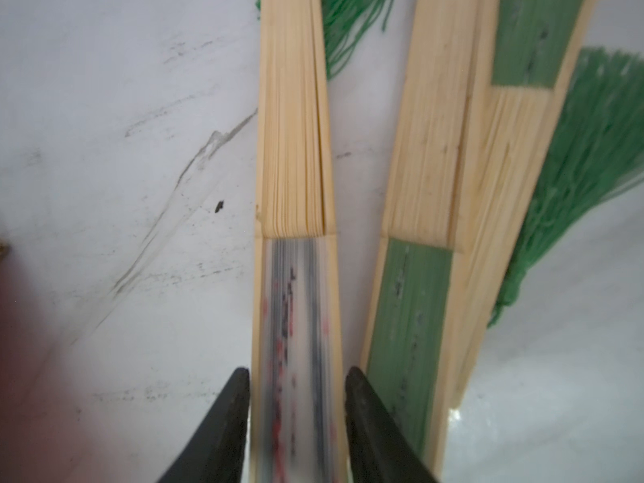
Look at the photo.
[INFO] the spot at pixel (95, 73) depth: 12cm
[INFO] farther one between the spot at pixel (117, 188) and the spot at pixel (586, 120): the spot at pixel (117, 188)
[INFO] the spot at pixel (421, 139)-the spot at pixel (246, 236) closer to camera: the spot at pixel (421, 139)
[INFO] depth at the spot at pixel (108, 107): 12cm
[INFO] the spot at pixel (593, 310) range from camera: 10cm
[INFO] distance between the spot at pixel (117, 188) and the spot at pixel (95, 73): 5cm
